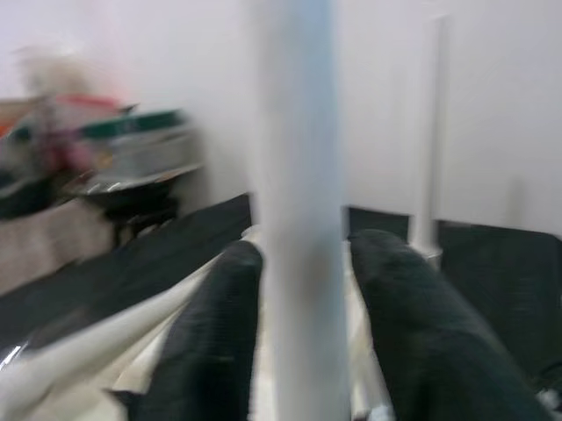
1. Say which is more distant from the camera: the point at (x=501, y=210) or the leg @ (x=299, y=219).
point at (x=501, y=210)
